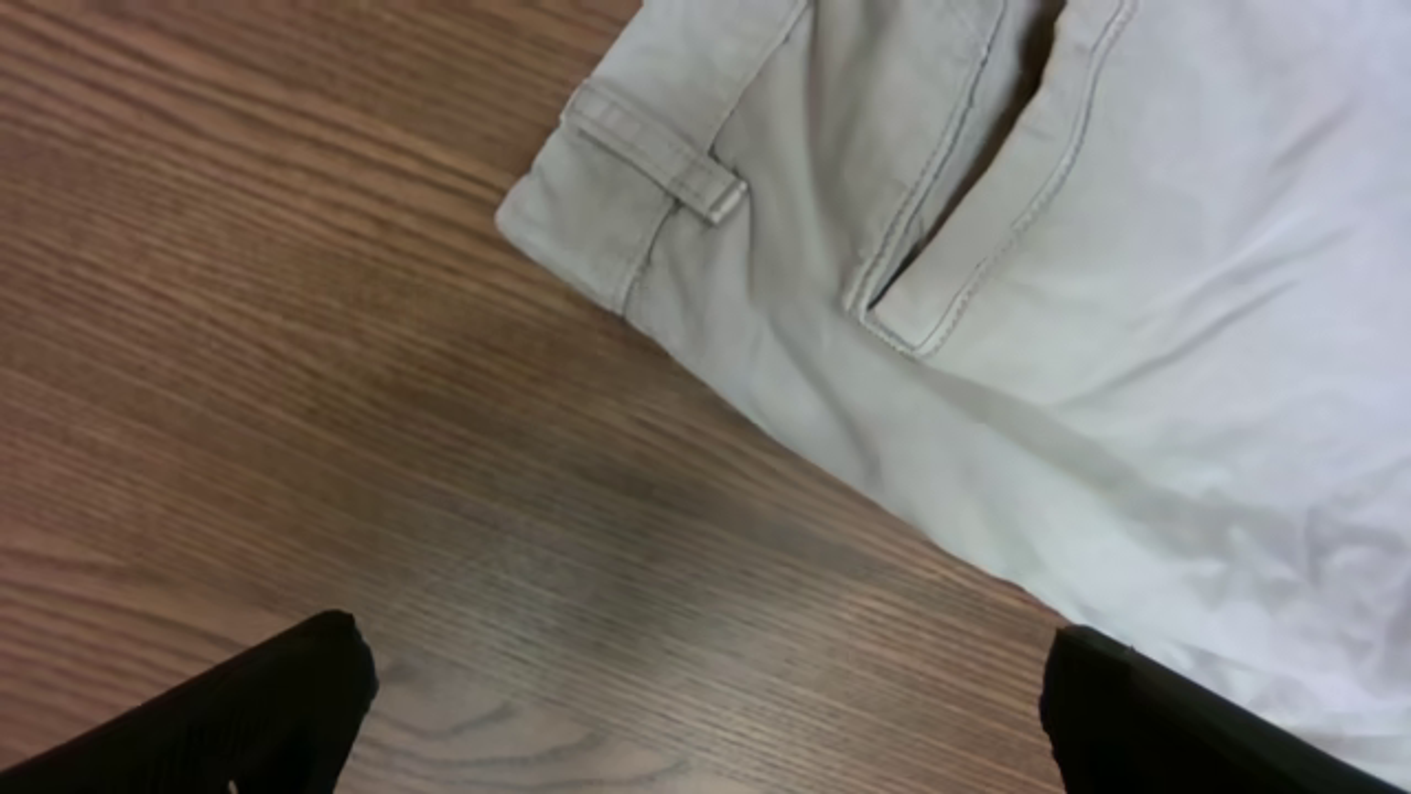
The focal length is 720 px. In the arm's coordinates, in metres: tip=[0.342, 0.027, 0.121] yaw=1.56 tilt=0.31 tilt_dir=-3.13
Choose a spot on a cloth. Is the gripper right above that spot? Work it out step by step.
Cloth: at (1050, 312)
Going straight down, the gripper lands at: (708, 447)
Gap right in the image ≈ 0.103 m
Gap up in the image ≈ 0.043 m
Image right, in the arm's axes = (cos(yaw), sin(yaw)) = (cos(1.56), sin(1.56)) = (0.011, 1.000)
Image up, in the arm's axes = (-sin(yaw), cos(yaw)) = (-1.000, 0.011)
Move = gap right × image right + gap up × image up = 0.103 × (0.011, 1.000) + 0.043 × (-1.000, 0.011) = (-0.042, 0.103) m
Goal = tip + move = (0.342, 0.027) + (-0.042, 0.103) = (0.300, 0.130) m
Length of the move = √((-0.042)² + 0.103²) = 0.111 m
Lined up (within 0.02 m)? 0.111 ≥ 0.02, so no
